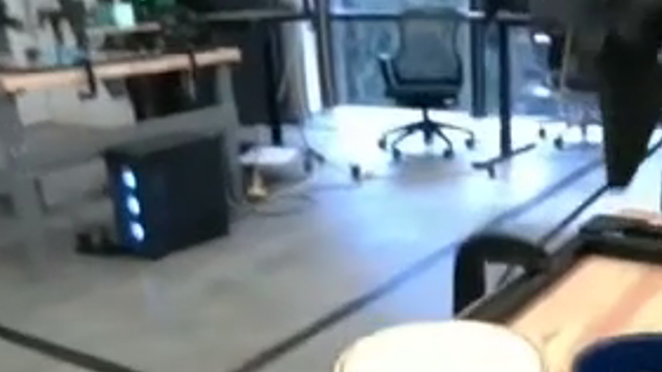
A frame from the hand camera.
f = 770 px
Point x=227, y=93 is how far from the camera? 11.9 ft
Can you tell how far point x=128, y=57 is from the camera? 10.9 ft
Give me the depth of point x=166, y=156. 11.0 ft
